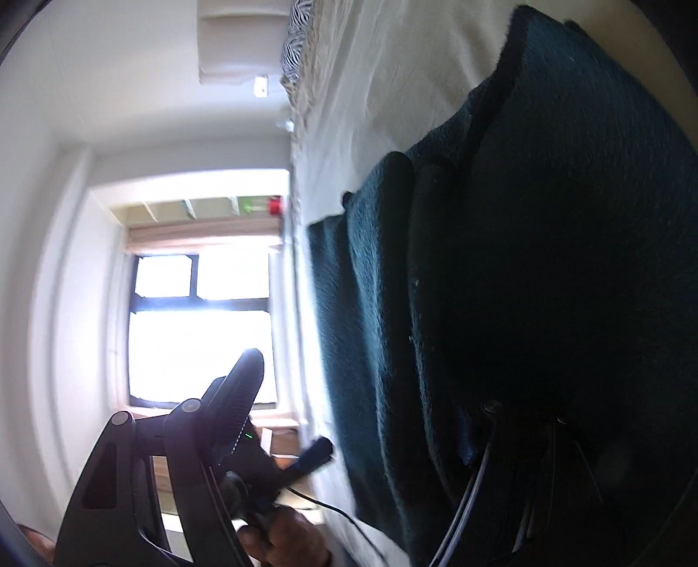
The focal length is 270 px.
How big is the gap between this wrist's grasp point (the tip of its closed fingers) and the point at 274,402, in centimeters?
283.7

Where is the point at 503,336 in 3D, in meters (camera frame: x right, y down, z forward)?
(0.065, 0.019, 0.095)

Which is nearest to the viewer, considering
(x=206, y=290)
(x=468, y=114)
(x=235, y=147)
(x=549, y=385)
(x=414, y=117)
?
(x=549, y=385)

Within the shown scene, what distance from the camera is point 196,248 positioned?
2.69 meters

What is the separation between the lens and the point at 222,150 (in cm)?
203.7

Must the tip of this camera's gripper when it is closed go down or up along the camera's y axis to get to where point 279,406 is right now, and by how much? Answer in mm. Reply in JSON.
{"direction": "down", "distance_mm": 1165}

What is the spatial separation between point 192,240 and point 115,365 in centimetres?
168.7

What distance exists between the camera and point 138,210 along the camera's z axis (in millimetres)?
2437

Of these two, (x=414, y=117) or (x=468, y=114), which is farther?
(x=414, y=117)

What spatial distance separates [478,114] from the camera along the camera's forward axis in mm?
94

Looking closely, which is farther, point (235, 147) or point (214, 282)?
point (214, 282)

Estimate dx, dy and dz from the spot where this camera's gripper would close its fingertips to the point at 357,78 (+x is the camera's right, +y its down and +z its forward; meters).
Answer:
(0.018, -0.294, 0.131)

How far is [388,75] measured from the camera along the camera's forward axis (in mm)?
182

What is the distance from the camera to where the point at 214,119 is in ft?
6.07

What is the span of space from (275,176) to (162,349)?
2225 mm

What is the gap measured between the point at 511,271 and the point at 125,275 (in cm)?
361.4

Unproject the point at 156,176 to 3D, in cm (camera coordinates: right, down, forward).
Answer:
(-166.8, -101.7, 188.5)

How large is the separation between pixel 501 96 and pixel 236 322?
3.00 meters

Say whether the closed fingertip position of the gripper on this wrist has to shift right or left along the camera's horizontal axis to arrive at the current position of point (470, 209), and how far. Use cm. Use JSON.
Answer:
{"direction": "right", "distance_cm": 5.5}

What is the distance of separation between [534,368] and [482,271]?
0.04 m

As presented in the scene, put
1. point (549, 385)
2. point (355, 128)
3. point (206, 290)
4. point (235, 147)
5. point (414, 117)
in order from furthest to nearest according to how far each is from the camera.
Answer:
point (206, 290)
point (235, 147)
point (355, 128)
point (414, 117)
point (549, 385)

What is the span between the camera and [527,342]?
0.09 meters

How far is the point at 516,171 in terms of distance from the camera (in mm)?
85

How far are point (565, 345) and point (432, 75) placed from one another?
166 mm

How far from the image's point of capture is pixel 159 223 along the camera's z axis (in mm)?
2593

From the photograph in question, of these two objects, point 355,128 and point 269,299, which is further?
point 269,299

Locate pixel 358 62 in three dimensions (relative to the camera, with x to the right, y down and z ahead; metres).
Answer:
(0.021, -0.280, 0.251)
